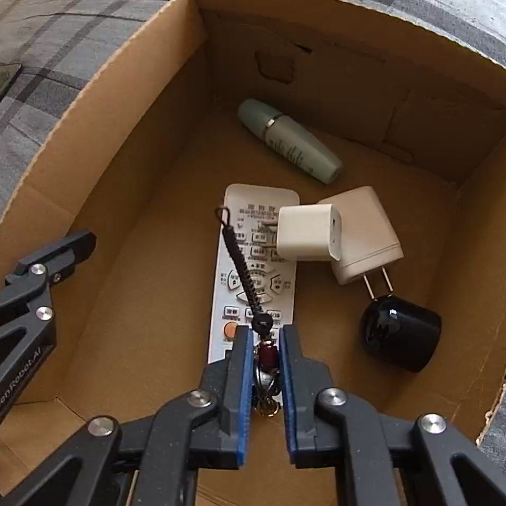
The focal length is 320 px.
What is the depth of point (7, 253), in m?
0.119
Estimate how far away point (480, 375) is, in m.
0.099
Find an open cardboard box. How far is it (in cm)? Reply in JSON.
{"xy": [503, 319], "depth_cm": 10.0}
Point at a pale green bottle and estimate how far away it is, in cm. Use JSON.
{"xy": [290, 140], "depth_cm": 20.9}
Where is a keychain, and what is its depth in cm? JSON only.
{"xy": [266, 354], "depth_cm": 12.0}
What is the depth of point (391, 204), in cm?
21.5
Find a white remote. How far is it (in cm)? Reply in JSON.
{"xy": [253, 224], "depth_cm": 19.3}
